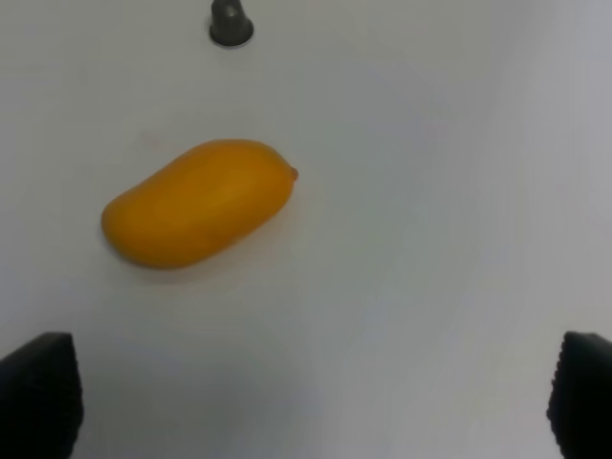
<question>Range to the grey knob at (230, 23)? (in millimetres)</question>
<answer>~445 mm</answer>
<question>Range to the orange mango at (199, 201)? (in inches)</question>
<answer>~13.4 in</answer>
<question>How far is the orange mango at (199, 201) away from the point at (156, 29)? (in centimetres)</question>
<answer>~20.8 cm</answer>
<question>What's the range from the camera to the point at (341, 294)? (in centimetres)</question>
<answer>~36.5 cm</answer>
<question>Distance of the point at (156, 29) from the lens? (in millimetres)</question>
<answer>~474 mm</answer>
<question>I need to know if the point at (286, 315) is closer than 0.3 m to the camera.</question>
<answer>no</answer>
